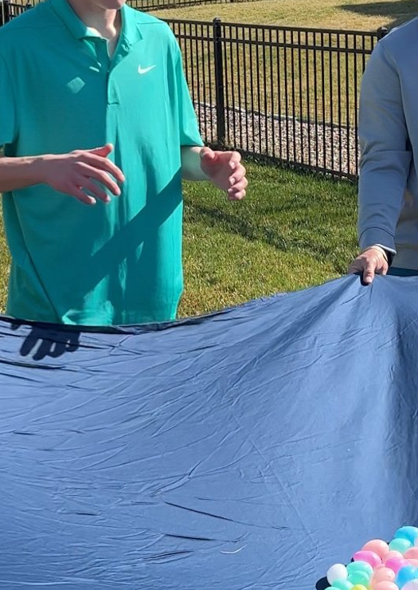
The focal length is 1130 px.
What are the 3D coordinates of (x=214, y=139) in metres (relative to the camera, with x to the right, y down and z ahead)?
(0.05, -1.52, 10.99)

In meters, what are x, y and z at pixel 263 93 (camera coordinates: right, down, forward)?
(0.60, -2.21, 12.29)

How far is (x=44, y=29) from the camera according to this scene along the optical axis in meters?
2.78

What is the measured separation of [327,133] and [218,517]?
799 centimetres

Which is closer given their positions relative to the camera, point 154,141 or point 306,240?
point 154,141

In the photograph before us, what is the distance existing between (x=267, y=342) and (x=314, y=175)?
6.32m

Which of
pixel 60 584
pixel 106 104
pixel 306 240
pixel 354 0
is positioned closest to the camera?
pixel 60 584

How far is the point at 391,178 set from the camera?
10.6 ft

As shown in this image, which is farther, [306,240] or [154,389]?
[306,240]

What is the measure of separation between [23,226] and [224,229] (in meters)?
5.13

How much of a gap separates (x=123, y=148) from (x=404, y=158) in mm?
892

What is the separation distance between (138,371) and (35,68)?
83 cm

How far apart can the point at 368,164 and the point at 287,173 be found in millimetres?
6258

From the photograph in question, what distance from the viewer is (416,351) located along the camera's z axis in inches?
123

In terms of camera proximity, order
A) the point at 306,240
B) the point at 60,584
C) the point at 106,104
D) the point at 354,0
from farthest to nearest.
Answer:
the point at 354,0 → the point at 306,240 → the point at 106,104 → the point at 60,584

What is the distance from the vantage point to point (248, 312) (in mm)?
3268

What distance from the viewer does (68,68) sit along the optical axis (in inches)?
110

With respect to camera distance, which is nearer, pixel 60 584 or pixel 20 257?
pixel 60 584

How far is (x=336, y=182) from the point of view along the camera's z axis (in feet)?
29.6

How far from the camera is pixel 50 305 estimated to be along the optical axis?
304 cm

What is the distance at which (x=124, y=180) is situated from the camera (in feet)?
9.26

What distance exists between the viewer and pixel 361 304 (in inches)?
126

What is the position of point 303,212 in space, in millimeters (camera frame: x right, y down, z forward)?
(692, -601, 8218)
